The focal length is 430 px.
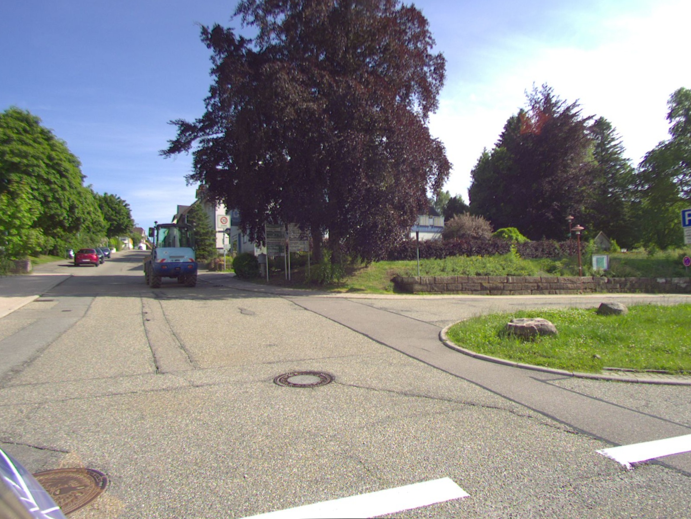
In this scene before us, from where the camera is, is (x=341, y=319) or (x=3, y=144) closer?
(x=341, y=319)

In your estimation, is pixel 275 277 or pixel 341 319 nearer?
pixel 341 319

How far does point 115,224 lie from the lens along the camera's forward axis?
264 feet

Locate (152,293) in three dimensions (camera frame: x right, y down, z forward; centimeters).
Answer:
(-666, 114, 1510)

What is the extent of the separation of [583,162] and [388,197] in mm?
57269

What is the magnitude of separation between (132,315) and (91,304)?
2.91m

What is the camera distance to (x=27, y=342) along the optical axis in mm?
7205

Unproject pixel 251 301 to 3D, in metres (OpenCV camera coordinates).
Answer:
(-2.86, 1.25, 13.30)

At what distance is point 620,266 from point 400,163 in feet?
55.2

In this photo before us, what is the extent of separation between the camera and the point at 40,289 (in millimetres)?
15146

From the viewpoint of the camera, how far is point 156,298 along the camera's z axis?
13.6 m

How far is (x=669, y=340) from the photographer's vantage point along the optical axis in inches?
274

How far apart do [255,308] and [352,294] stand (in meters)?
5.70

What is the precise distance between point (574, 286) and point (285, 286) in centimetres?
1484

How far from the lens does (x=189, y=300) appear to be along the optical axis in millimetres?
13274

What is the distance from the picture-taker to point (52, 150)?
32174mm

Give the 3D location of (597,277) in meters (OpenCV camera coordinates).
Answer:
(14.26, 0.95, 23.96)

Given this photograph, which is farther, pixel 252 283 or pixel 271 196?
pixel 271 196

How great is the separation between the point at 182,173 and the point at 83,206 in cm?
1802

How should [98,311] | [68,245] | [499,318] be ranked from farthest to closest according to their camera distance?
[68,245], [98,311], [499,318]

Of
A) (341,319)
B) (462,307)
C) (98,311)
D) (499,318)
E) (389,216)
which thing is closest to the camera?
(499,318)

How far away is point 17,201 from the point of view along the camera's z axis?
30491mm

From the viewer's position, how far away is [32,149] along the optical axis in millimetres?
29921
